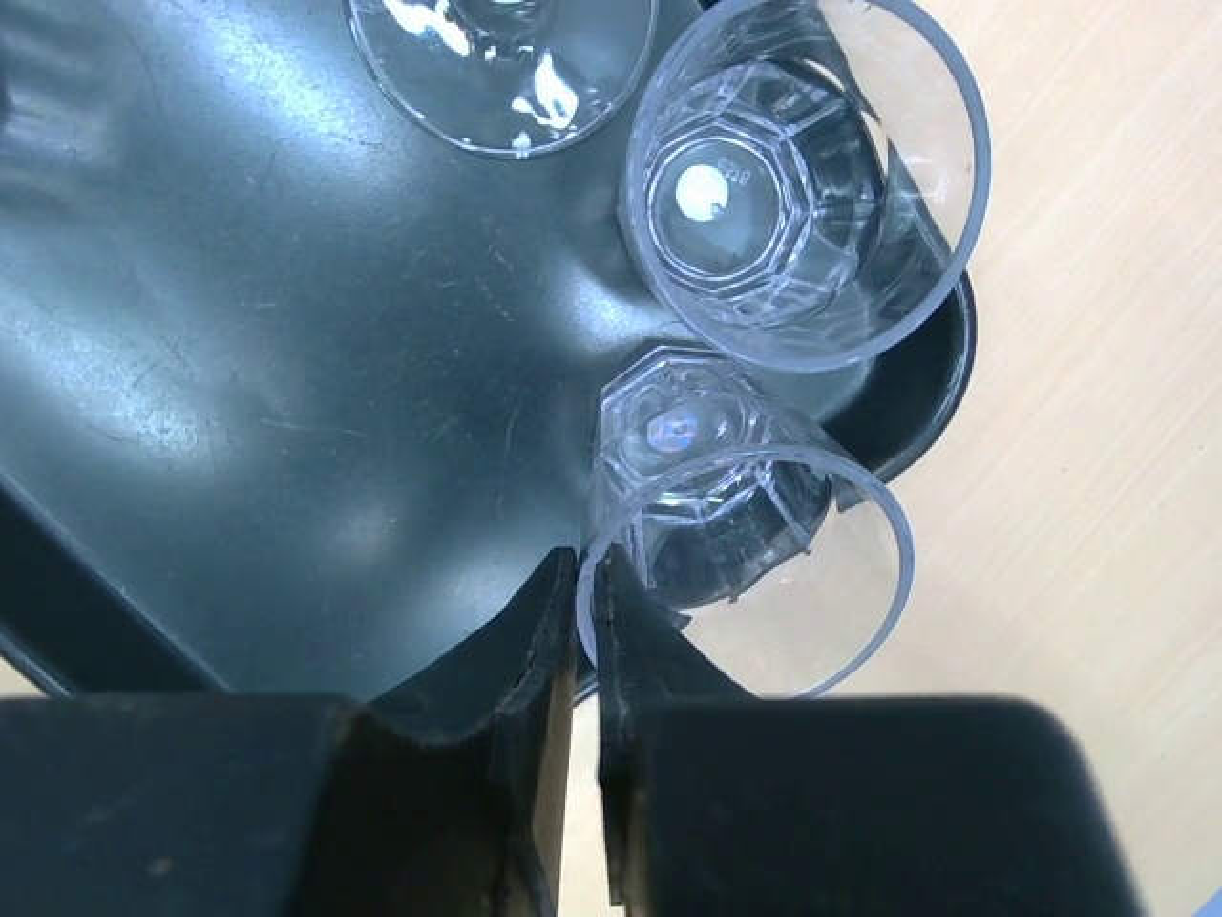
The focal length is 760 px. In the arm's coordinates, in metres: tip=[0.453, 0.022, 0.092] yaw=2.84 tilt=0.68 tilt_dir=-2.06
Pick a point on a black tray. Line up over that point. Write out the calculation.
Black tray: at (312, 339)
Spot straight below the gripper: (564, 489)
Offset right in the image ≈ -0.062 m
Offset up in the image ≈ 0.042 m
Image right, in the arm's axes = (cos(yaw), sin(yaw)) = (cos(2.84), sin(2.84)) = (-0.955, 0.297)
Image up, in the arm's axes = (-sin(yaw), cos(yaw)) = (-0.297, -0.955)
Move = offset right * image right + offset up * image up = -0.062 * (-0.955, 0.297) + 0.042 * (-0.297, -0.955) = (0.047, -0.059) m
New position = tip + move = (0.453, 0.022) + (0.047, -0.059) = (0.500, -0.037) m
Length of the move = sqrt(0.047^2 + (-0.059)^2) = 0.075 m
Already lined up (within 0.02 m)? 0.075 >= 0.02, so no
